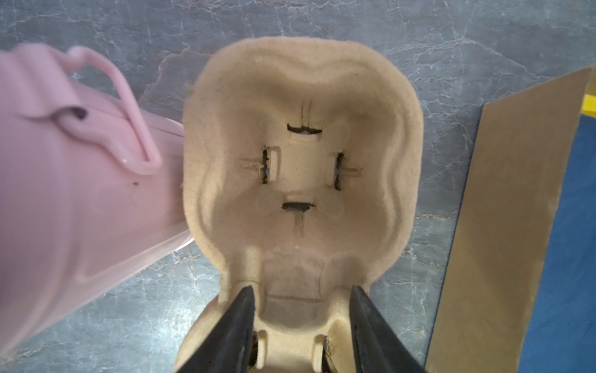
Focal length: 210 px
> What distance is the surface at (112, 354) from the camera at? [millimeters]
~154 millimeters.
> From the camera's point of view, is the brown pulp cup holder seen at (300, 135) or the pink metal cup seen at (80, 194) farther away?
The brown pulp cup holder.
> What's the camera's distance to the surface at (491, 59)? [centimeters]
~15.3 centimeters.
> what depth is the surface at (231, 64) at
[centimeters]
~9.1 centimeters.
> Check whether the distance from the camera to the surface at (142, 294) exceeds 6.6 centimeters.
Yep.
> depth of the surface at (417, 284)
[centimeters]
~15.6 centimeters.
